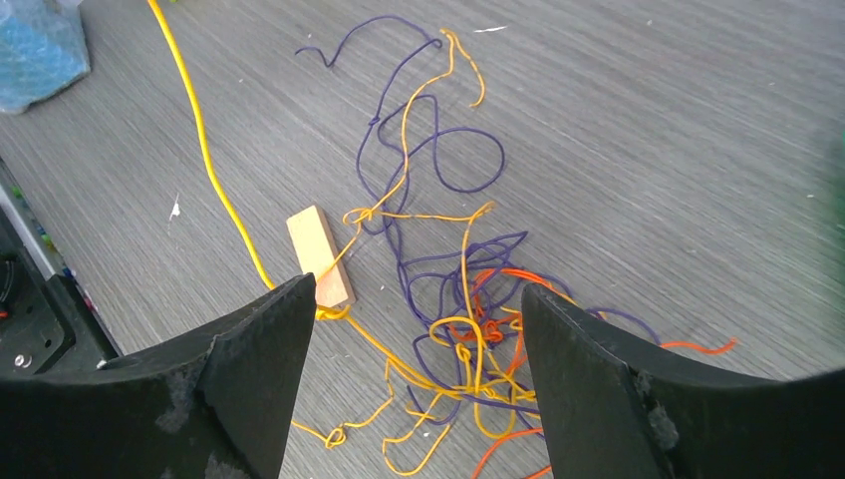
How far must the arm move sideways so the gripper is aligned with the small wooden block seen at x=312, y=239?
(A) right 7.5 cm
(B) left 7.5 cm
B
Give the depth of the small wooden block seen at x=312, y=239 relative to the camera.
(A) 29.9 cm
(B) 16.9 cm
A
